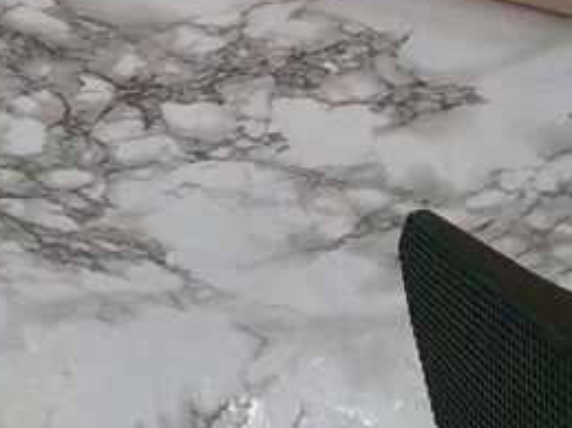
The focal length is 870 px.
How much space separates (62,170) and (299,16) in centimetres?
16.4

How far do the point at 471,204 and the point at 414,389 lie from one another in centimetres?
10.5

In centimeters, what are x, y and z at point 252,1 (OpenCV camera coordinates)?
(-1.9, -12.1, 48.3)

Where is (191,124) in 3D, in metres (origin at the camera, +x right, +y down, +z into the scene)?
(-0.050, -0.047, 0.446)

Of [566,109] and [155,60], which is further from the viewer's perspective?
[566,109]

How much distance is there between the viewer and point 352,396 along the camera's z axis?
42.0 cm

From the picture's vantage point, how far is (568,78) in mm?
520

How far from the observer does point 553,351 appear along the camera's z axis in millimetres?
95

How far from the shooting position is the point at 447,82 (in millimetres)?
497

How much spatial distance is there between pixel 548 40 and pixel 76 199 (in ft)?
0.975

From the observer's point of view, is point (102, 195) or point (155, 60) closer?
point (102, 195)

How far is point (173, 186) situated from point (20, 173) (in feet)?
0.248

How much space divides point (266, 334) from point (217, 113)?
117mm

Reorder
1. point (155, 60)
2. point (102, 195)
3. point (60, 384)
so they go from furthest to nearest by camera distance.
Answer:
point (155, 60), point (102, 195), point (60, 384)

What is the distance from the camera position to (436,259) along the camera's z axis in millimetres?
132

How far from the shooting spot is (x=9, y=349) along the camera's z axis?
0.384 m

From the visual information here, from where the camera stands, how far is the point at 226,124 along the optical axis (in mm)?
451

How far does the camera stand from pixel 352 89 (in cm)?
47.9

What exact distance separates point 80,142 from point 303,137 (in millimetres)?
117

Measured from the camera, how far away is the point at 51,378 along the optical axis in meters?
0.385

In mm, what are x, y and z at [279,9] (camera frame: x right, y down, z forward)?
(-4, -116, 485)

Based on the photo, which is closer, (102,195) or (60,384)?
(60,384)

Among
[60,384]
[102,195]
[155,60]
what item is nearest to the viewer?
[60,384]
